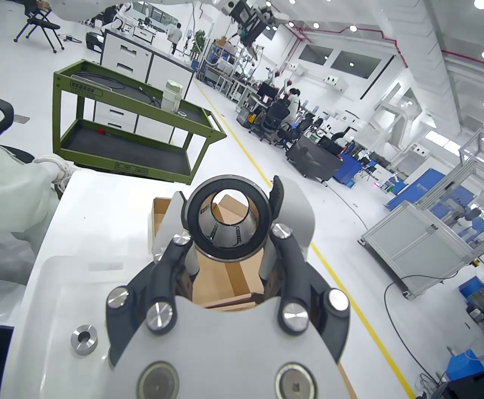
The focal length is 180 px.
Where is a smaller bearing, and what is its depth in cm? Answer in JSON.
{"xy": [83, 338], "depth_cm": 27.7}
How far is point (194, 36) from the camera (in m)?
5.271
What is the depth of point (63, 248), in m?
0.397
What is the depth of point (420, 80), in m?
5.240
